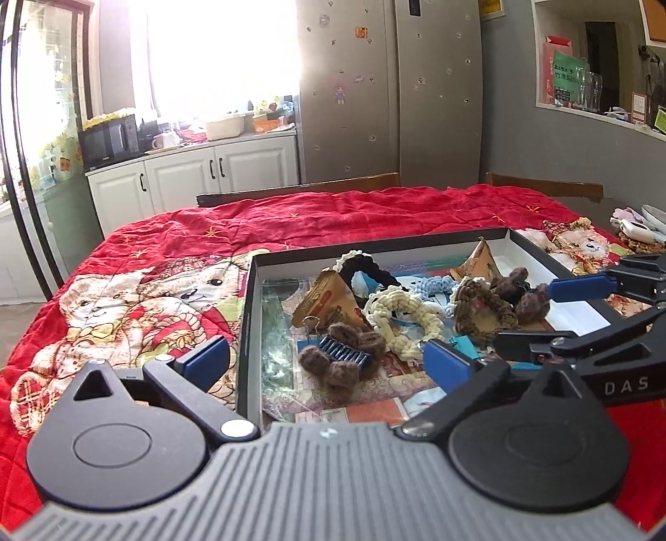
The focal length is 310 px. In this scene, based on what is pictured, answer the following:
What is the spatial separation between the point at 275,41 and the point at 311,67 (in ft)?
2.92

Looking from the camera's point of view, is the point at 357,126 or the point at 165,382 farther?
the point at 357,126

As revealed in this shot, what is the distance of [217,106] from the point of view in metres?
1.82

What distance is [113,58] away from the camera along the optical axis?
4.610ft

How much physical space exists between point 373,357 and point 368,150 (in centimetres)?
128.2

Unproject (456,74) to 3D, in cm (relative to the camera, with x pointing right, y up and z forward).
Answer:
(60.6, 91.3, 119.8)

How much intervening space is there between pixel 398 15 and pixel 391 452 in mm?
1542

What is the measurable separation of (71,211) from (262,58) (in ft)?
5.32

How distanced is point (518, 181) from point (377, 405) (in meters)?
0.79

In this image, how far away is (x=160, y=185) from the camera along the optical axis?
1.59 meters

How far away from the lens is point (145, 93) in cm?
163.7

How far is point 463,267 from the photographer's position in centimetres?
30.0

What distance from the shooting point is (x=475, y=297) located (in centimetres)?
24.1

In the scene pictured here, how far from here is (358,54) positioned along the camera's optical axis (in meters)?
1.12

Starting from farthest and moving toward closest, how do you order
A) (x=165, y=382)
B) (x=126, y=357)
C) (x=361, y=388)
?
(x=126, y=357)
(x=361, y=388)
(x=165, y=382)

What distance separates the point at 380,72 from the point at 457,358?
1.39 meters

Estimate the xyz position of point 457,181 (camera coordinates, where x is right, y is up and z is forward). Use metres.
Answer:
(0.656, 0.429, 1.460)

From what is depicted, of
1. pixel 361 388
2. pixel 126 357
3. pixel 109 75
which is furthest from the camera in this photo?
pixel 109 75

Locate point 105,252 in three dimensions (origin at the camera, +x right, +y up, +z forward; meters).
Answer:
(-0.381, 0.020, 0.425)

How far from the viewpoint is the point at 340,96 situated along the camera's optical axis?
3.947 ft

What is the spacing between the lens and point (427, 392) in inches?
7.81

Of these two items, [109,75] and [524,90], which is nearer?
[524,90]

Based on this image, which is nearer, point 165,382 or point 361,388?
point 165,382
